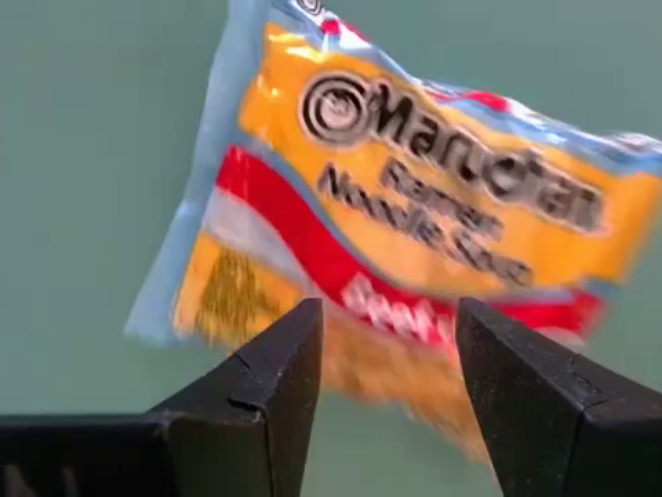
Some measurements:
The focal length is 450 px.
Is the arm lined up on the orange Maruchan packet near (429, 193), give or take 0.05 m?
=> yes
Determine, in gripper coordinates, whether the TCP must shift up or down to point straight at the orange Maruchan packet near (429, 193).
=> up
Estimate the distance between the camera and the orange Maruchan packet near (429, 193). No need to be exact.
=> 0.12 m
